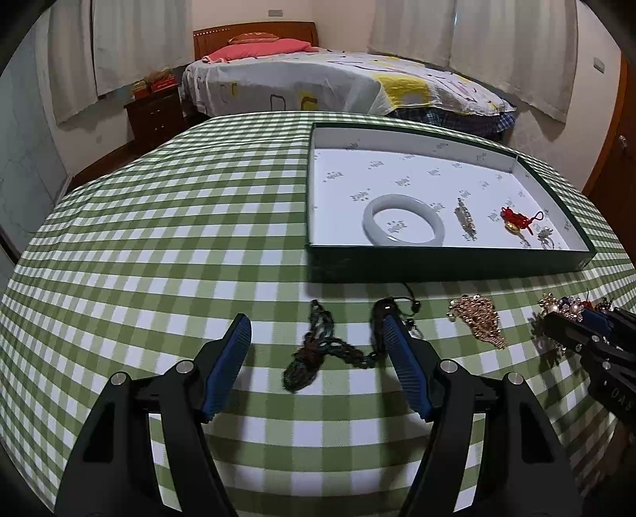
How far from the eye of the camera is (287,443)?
0.095m

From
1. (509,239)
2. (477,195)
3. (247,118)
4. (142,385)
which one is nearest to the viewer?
(142,385)

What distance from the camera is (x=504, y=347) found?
123 millimetres

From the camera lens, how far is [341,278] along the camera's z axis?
0.155 metres

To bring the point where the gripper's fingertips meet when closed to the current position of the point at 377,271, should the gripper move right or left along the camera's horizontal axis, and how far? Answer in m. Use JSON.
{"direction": "right", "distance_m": 0.037}

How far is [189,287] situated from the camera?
155mm

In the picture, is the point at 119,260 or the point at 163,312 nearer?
the point at 163,312

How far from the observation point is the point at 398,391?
4.47 inches

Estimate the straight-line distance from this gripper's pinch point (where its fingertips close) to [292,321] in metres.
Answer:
0.019

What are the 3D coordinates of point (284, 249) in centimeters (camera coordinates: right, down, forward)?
(-2.5, -0.5, 17.9)

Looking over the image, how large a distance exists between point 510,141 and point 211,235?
1922mm

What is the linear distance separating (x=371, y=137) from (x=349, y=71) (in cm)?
35.2

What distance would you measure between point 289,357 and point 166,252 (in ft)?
0.440

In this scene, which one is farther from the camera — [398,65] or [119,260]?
[398,65]

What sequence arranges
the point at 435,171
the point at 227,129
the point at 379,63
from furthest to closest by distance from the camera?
the point at 379,63
the point at 227,129
the point at 435,171

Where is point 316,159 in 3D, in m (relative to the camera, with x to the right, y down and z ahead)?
(-0.002, -0.113, 0.269)

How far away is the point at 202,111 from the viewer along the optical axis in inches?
55.42

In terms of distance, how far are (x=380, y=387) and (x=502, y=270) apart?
5.14 inches

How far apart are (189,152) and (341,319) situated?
0.327 metres

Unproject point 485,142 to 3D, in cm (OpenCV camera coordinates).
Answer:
(38.9, -26.7, 42.7)

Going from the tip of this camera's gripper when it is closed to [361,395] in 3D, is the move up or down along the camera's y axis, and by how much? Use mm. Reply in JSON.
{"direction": "down", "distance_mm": 38}

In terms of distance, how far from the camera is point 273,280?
161mm

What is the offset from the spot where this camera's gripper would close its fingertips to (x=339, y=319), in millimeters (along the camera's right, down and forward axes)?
(13, 3, 13)

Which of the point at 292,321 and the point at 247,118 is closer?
the point at 292,321

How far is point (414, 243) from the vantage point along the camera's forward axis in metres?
0.174

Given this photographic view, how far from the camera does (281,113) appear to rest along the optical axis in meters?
0.459

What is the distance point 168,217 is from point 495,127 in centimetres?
159.7
